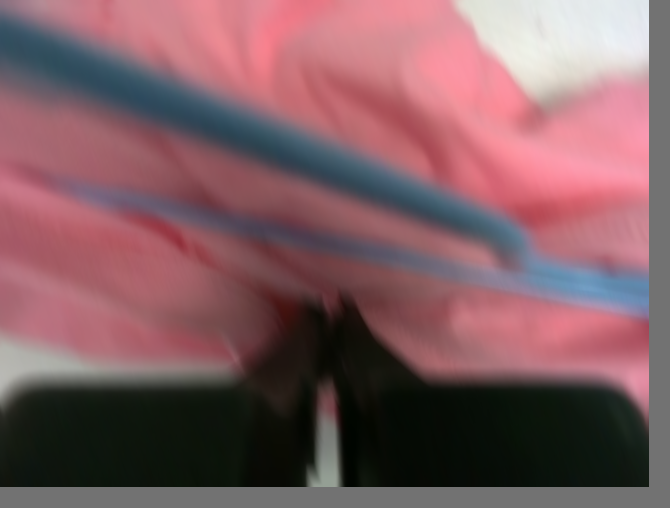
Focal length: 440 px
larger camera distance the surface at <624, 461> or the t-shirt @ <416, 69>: the t-shirt @ <416, 69>
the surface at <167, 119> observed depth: 5.2 inches
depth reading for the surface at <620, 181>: 4.9 inches
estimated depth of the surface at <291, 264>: 5.4 inches
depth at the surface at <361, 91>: 4.9 inches
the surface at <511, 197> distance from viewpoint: 5.0 inches
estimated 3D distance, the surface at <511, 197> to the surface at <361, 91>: 2.1 inches
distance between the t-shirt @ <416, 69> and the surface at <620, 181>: 2.7 inches
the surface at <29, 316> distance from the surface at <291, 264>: 3.5 inches
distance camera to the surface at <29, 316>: 5.7 inches
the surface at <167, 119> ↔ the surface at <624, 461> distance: 5.3 inches
